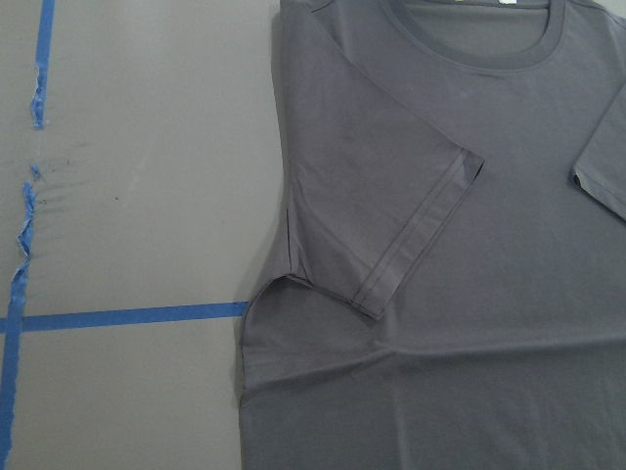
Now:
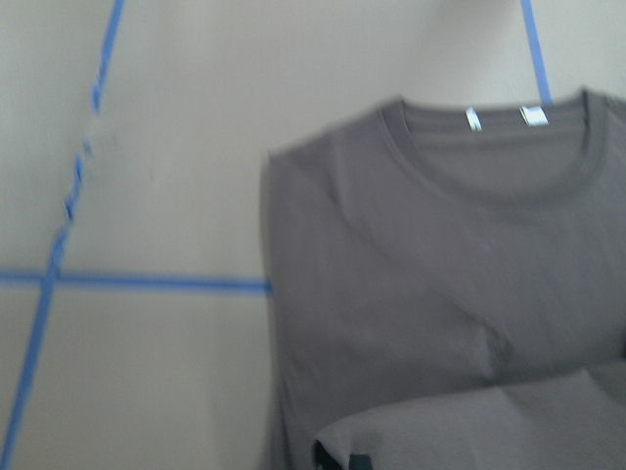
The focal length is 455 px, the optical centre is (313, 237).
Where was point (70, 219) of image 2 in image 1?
[29, 257]
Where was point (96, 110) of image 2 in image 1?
[41, 128]
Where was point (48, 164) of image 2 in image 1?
out of view
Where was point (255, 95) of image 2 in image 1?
[220, 103]
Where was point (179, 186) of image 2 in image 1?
[150, 210]
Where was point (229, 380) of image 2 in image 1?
[233, 414]
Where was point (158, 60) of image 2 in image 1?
[106, 66]
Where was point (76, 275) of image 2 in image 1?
[46, 321]
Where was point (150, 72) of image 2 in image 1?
[98, 81]
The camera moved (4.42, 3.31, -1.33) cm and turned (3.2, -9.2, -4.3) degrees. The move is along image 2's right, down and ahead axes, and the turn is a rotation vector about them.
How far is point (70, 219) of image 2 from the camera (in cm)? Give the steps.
In image 1: (29, 257)
Lens distortion: small
Without the rotation = (29, 257) rotated by (-3.2, 9.2, 4.3) degrees = (120, 263)
Disparity in x = 120 - 70 = 50 px
Pixels from centre = 120 - 313 = -193 px
Depth = (focal length * move right - pixels from centre * move ahead) / disparity = (455 * 4.42 - (-193) * (-1.33)) / 50 = (2011.1 - 256.69) / 50 = 1754.41 / 50 = 35.1 cm
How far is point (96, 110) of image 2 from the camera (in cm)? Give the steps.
In image 1: (41, 128)
Lens distortion: small
Without the rotation = (41, 128) rotated by (-3.2, 9.2, 4.3) degrees = (142, 146)
Disparity in x = 142 - 96 = 46 px
Pixels from centre = 142 - 313 = -171 px
Depth = (focal length * move right - pixels from centre * move ahead) / disparity = (455 * 4.42 - (-171) * (-1.33)) / 46 = (2011.1 - 227.43) / 46 = 1783.67 / 46 = 38.8 cm
